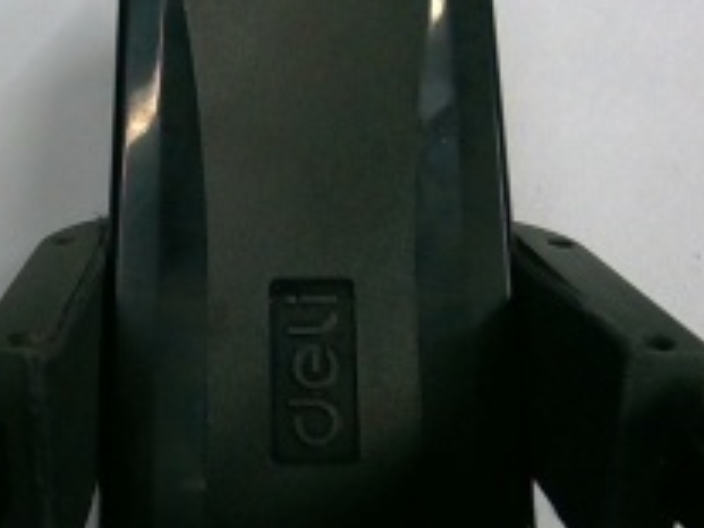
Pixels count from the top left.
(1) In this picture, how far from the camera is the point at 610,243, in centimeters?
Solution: Approximately 13.8 cm.
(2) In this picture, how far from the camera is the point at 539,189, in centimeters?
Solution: Approximately 13.9 cm.
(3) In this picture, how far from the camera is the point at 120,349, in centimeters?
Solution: Approximately 7.5 cm.
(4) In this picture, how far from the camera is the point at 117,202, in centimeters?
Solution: Approximately 7.9 cm.
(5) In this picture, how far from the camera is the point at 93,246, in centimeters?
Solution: Approximately 8.3 cm.
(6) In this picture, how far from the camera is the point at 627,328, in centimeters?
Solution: Approximately 7.0 cm.
